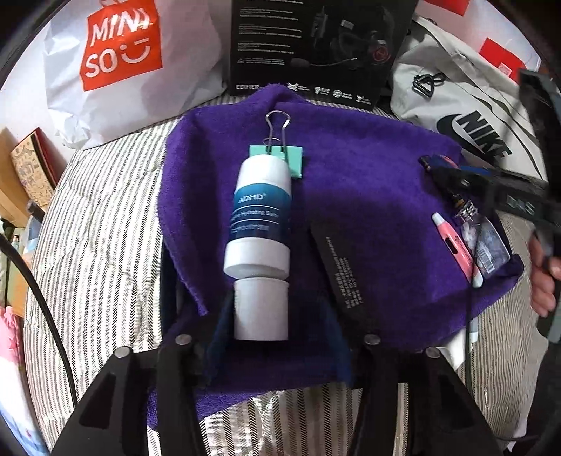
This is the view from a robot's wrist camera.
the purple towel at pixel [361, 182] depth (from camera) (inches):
7.0
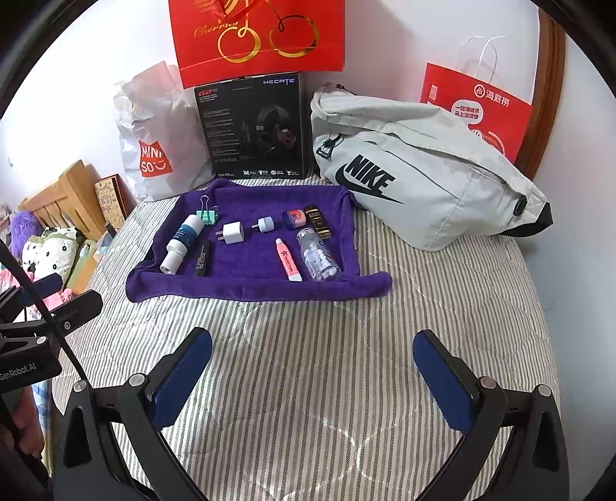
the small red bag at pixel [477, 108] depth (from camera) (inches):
11.2
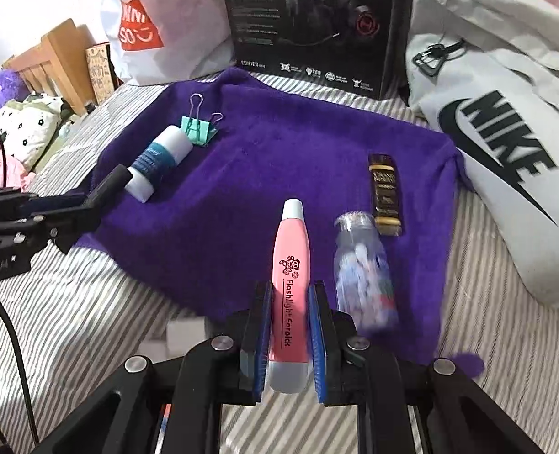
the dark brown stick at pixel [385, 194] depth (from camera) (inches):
8.6
